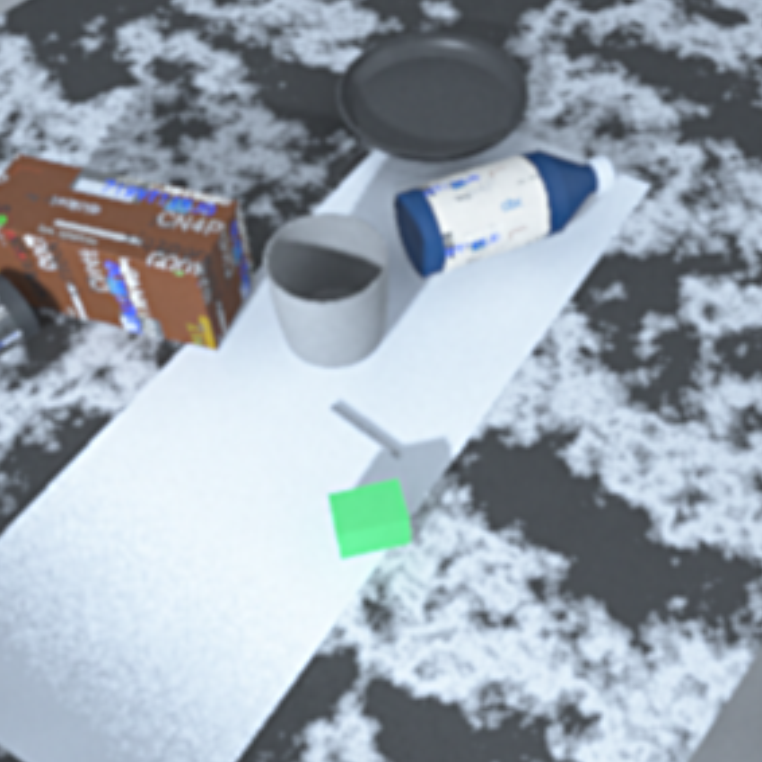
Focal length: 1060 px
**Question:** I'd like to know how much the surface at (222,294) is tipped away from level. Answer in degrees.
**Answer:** 90 degrees

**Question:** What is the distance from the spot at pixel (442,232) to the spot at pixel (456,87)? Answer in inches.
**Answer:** 9.5 inches

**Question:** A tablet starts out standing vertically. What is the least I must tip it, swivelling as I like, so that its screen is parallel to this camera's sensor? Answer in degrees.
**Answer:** 53 degrees

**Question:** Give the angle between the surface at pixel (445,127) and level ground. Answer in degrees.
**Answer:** 0 degrees

